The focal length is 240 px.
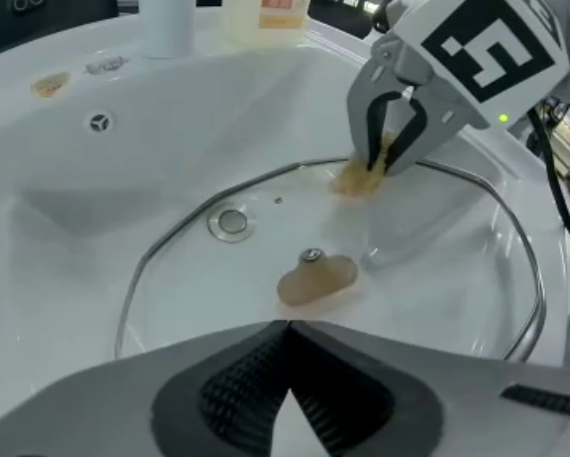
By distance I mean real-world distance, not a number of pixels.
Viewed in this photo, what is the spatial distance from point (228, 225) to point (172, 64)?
0.19 meters

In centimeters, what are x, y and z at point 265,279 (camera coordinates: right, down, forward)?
(-2.1, 5.5, 25.6)

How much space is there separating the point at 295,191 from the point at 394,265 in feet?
0.52

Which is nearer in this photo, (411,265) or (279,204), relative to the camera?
(411,265)

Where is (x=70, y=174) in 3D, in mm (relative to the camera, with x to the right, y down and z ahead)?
(-203, -47, 179)

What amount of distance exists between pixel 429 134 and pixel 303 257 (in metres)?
0.15

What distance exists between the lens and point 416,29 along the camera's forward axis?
92mm

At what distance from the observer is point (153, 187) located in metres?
0.26

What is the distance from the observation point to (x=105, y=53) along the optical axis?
0.17 m

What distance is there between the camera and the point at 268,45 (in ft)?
0.80

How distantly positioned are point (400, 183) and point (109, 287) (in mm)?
328

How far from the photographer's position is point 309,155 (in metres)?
0.33

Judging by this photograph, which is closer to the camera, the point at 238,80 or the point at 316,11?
the point at 238,80

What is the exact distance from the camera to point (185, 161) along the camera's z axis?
26.4 centimetres

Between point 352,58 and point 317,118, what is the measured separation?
98mm

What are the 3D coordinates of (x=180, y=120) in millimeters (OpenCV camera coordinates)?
(-112, -114, 228)

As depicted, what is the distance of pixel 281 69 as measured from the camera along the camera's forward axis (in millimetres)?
269

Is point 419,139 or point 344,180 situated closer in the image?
point 419,139

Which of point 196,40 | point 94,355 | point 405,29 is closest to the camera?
point 405,29

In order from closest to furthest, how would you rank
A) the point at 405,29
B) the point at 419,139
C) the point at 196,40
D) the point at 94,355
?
the point at 405,29
the point at 94,355
the point at 419,139
the point at 196,40

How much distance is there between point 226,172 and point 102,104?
0.17 m

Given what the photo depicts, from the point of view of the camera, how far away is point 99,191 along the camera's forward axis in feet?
0.69

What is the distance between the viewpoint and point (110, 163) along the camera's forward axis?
0.20m
